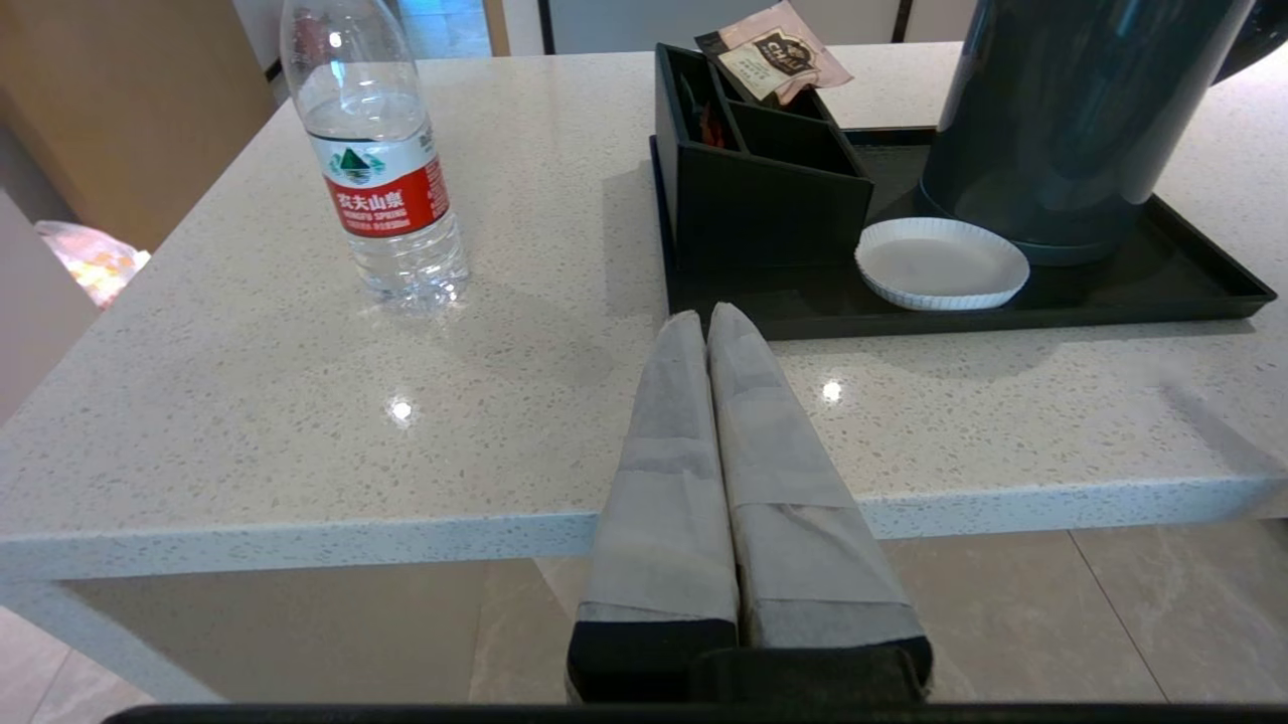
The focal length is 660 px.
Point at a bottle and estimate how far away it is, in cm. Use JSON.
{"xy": [346, 58], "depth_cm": 27.4}
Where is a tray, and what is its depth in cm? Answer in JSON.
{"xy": [1169, 280], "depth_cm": 41.5}
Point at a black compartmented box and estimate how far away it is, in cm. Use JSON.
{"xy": [771, 199], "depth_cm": 37.4}
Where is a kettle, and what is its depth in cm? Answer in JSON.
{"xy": [1084, 76], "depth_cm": 34.9}
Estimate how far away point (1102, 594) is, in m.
1.186
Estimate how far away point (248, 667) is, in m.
0.468
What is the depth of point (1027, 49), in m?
0.359
